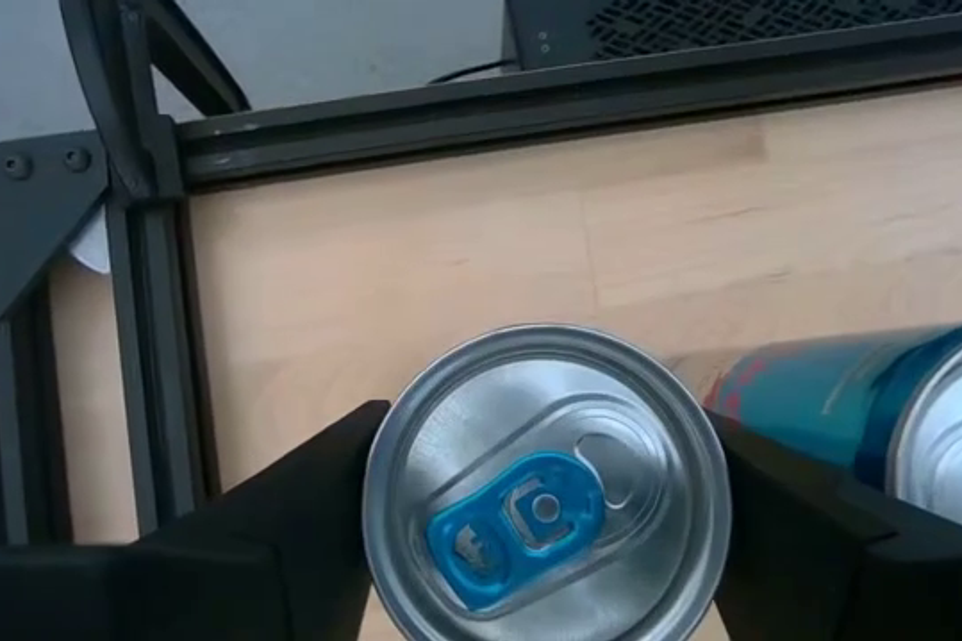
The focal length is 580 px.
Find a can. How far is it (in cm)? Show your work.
Location: (548, 518)
Edges: (366, 482), (727, 482)
Size in the image = 727 − 366 = 361 px
Real size ≈ 5.1 cm
Depth = focal length × real size ÷ size in the image = 580 × 5.1 ÷ 361 = 8.2 cm
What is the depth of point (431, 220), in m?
0.224
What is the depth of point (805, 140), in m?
0.226
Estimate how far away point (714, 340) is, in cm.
21.9
